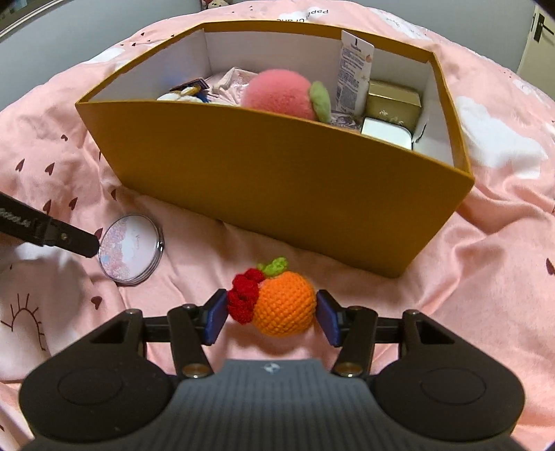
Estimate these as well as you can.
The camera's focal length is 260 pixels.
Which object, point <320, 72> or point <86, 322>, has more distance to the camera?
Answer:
point <320, 72>
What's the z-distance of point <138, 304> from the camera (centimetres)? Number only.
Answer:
20.1
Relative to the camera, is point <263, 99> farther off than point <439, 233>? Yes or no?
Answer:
yes
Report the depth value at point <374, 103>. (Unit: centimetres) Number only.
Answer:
23.6
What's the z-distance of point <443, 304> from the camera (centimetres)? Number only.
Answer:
14.4
